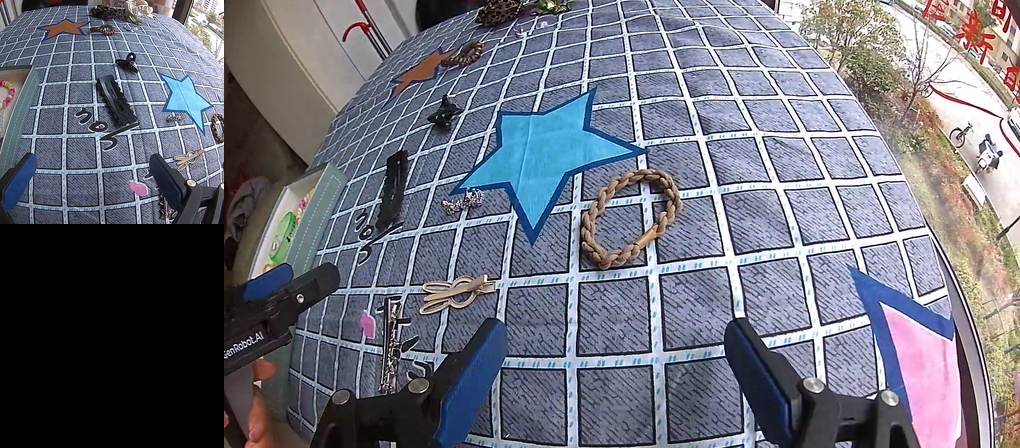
Pick the nearer of the long black hair clip at pixel (116, 102) and the leopard scrunchie at pixel (105, 12).

The long black hair clip

Need depth of the grey tray at pixel (13, 127) from the camera. (in meters) No need to be exact.

0.12 metres

State how much farther from the camera the brown scrunchie at pixel (102, 29) is than the spot at pixel (167, 93). (in meters) No need to be exact.

0.06 metres

Which is nearer to the camera, would you say: the silver charm at pixel (176, 117) or the white scrunchie at pixel (138, 8)?

The silver charm

What's the range from the camera to the spot at pixel (181, 82) in meters? No need to be exact.

0.24 metres

Find the distance between the spot at pixel (75, 198) and the camera. (in meters) No need to be exact.

0.12 metres

camera to the spot at pixel (179, 178) distance pls
(in meters) No need to be exact.

0.07 metres

So how far is the spot at pixel (64, 159) from the brown scrunchie at pixel (102, 29) in meters? No need to be exact.

0.29 metres

